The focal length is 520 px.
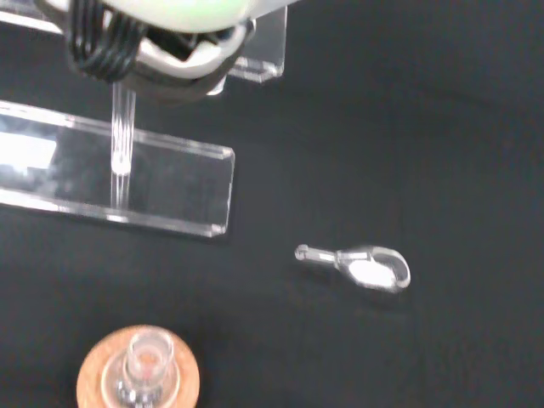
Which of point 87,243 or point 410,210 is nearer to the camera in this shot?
point 87,243

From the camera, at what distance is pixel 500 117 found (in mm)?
656

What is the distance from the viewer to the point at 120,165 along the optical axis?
0.44 m

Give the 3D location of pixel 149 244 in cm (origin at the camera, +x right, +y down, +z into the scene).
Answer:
(-10.4, 3.3, 43.2)

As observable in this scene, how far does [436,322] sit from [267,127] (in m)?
0.25

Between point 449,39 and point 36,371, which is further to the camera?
point 449,39

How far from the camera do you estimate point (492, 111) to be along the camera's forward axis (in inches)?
25.93

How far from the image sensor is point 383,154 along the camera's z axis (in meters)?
0.56

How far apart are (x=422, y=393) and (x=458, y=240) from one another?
0.549 ft

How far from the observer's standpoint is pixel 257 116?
1.788 feet

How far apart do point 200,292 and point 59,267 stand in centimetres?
10.9

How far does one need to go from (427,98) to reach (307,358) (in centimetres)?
37.3

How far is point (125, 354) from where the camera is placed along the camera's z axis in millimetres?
335

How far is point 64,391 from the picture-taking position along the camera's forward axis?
0.36 metres

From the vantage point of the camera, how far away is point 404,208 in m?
0.53

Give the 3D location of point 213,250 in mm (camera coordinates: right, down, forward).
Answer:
(-52, 39, 445)

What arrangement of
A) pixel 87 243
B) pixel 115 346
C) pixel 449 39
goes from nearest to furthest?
1. pixel 115 346
2. pixel 87 243
3. pixel 449 39

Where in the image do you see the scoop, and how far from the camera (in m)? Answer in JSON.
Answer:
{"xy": [362, 266], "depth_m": 0.465}

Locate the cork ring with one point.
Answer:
[93,374]
